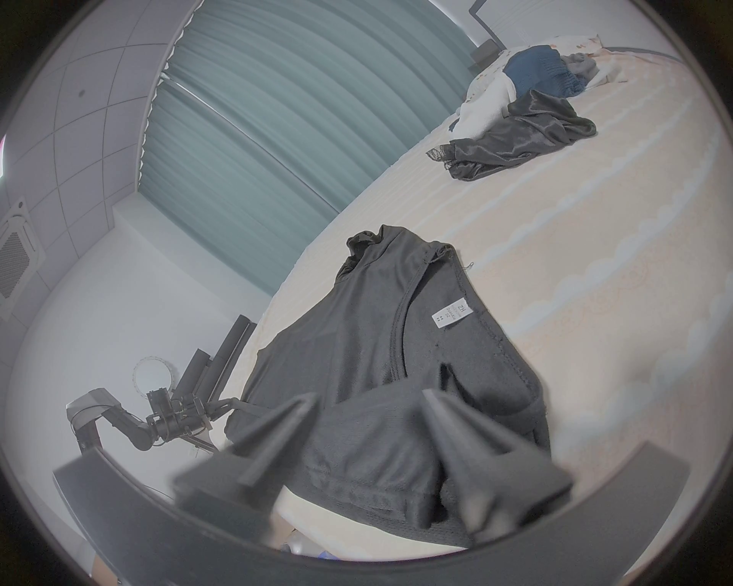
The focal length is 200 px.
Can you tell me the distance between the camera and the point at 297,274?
104.4cm

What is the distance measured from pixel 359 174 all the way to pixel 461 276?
1594 millimetres

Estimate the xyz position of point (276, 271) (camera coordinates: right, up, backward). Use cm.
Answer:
(-111.0, 26.5, -233.1)

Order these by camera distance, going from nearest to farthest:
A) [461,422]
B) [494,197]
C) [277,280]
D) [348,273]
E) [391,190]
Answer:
[461,422], [494,197], [348,273], [391,190], [277,280]

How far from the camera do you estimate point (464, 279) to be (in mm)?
171

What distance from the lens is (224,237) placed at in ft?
6.54

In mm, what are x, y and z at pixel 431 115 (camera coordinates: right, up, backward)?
(467, 1267, -1080)

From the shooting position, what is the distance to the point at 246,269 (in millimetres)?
2331

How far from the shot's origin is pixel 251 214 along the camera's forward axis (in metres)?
1.79

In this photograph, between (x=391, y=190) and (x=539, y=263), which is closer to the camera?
(x=539, y=263)

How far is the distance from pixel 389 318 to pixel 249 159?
200.6 cm

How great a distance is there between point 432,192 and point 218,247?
2667mm

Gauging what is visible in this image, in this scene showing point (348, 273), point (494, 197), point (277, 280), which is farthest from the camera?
point (277, 280)

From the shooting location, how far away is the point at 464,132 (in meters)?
0.26

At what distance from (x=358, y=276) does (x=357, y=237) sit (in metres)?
0.11

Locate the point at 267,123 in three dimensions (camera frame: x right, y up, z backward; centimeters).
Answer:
(-79.4, 137.3, -119.0)

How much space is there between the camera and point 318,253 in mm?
906

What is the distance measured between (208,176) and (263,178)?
0.66 m

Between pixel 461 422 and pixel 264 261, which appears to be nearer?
pixel 461 422

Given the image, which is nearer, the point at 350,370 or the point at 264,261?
the point at 350,370

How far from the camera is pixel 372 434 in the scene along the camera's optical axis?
133 millimetres

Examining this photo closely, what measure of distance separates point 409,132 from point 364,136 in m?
0.34

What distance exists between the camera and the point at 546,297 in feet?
0.34
